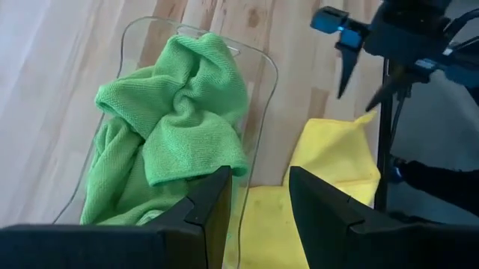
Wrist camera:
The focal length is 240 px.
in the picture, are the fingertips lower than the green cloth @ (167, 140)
Yes.
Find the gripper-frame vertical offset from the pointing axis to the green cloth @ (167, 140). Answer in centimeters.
The TCP, moving up or down in gripper coordinates to center on the green cloth @ (167, 140), needs to go 2.9 cm down.
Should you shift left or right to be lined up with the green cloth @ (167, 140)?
I'd say left.
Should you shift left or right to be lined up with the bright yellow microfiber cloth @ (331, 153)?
I'd say right.
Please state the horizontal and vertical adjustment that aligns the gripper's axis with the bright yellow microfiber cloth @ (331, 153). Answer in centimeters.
It's 12.2 cm right and 8.9 cm down in the gripper's frame.
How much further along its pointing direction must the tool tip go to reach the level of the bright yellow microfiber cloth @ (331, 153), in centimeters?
About 22.9 cm along the axis.
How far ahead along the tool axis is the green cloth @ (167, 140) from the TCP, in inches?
4.9 in forward.
